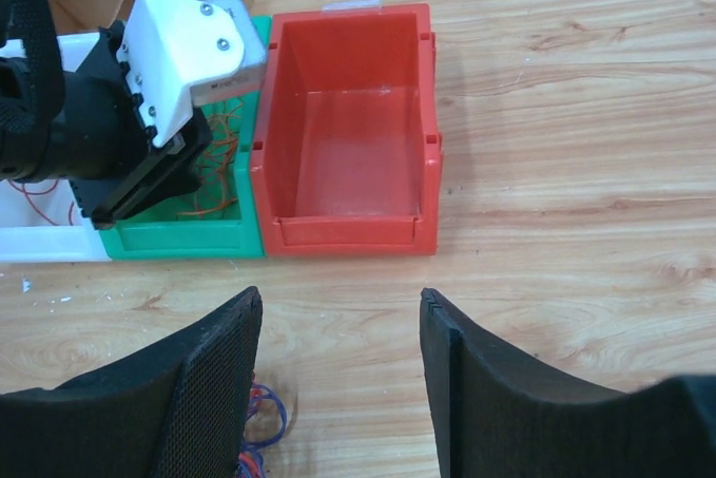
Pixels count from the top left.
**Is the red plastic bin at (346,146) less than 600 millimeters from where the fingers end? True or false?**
True.

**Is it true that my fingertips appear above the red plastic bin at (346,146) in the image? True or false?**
False.

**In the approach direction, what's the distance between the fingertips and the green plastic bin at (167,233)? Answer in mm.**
131

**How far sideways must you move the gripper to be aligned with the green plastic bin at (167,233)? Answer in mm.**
132 to the left

